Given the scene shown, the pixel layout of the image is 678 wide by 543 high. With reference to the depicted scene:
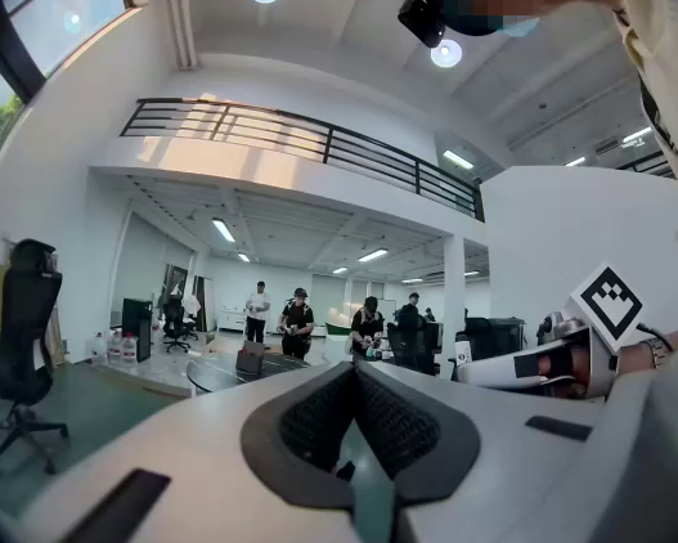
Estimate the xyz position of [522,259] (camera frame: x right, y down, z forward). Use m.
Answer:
(3.224, -0.205, 2.576)

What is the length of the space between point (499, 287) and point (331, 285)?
197.20 inches

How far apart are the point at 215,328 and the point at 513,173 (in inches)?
399.48

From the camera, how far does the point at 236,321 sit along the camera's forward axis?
6.838 meters

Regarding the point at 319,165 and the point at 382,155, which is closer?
the point at 319,165

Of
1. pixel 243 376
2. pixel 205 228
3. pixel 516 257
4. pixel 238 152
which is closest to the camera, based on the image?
pixel 243 376

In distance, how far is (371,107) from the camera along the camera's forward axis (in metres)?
3.154

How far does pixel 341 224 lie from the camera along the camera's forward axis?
11.945ft

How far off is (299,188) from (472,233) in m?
3.131

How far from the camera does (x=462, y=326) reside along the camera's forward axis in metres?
2.784

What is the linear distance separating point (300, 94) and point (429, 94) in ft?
9.683

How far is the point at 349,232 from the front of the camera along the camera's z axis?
151.14 inches

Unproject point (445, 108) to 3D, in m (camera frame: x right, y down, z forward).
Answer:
(2.469, -3.892, 3.368)

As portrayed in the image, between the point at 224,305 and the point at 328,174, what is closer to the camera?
the point at 328,174

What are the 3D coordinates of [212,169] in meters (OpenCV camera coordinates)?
(-1.493, -1.184, 1.917)

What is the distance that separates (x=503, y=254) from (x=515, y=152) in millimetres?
4358

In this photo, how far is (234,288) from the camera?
6.788 meters

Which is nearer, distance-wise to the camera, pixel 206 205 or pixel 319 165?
pixel 319 165

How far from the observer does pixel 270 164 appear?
2133mm

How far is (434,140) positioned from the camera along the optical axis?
3636mm

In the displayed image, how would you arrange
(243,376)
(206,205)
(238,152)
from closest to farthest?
(243,376) → (238,152) → (206,205)

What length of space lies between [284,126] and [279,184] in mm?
1200

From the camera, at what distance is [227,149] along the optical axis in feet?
6.486
